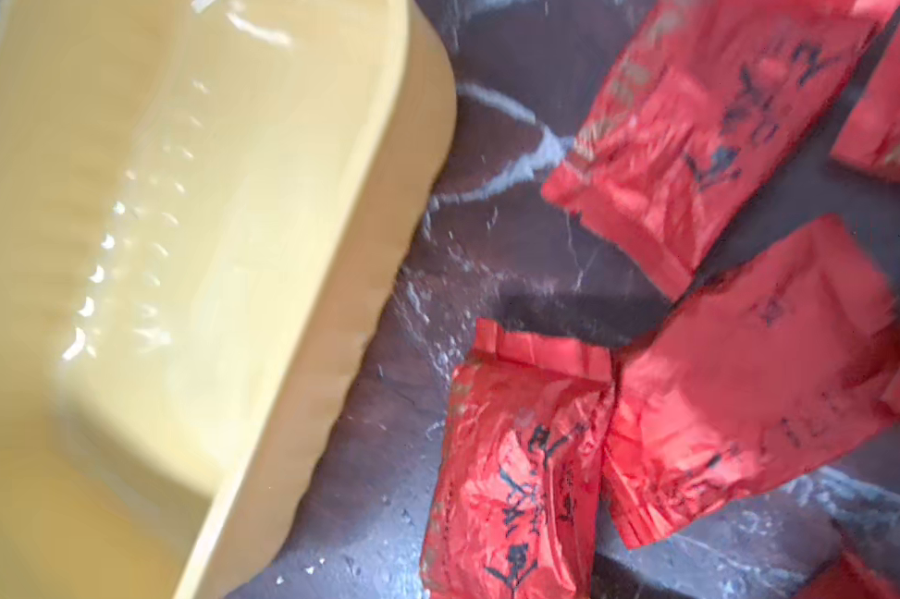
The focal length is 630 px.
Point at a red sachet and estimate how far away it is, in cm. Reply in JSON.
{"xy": [733, 67], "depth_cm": 17.3}
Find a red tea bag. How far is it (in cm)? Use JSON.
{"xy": [752, 386], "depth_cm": 17.1}
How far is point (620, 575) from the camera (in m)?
0.208
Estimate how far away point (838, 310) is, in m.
0.173
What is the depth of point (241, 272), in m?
0.256
